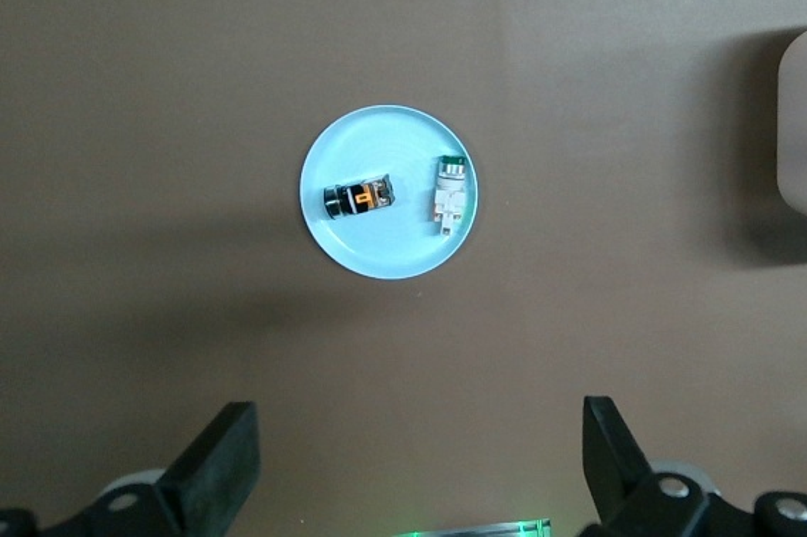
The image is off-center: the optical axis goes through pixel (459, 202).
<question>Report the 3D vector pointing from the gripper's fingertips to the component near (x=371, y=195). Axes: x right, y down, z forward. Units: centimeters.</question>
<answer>-7.9, -6.9, 39.7</answer>
